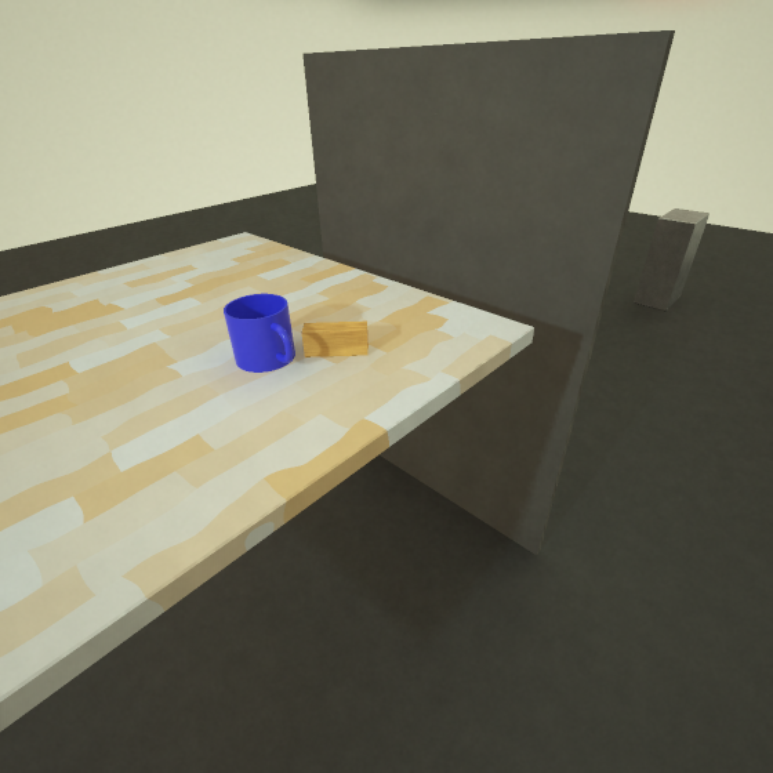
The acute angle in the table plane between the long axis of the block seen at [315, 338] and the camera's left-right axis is 1°.
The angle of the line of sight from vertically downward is 56°.
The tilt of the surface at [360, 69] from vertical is 0°.
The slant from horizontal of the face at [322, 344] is 90°.
